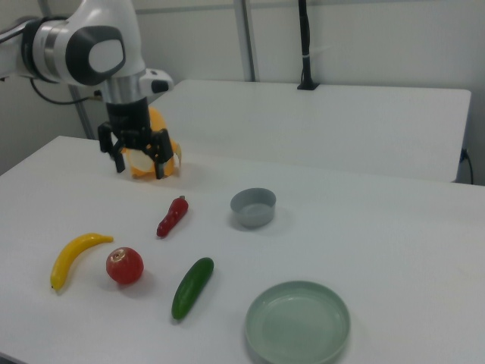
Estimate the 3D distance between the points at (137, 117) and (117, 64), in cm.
12.5
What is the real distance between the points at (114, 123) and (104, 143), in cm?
8.4
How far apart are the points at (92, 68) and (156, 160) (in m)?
0.236
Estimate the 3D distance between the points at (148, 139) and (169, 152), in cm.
4.8
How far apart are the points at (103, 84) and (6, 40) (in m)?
0.161
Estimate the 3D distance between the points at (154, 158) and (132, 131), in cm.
6.5
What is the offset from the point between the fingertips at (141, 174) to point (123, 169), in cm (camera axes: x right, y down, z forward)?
-4.0, -1.0, 1.7
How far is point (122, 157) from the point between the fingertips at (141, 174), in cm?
5.3
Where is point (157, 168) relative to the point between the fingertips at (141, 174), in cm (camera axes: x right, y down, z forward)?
4.0, -1.0, -3.8
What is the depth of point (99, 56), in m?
0.710
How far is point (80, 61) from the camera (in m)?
0.692
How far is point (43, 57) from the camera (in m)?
0.705
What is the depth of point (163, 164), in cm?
91.0
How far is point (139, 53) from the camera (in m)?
0.810
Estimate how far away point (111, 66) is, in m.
0.732
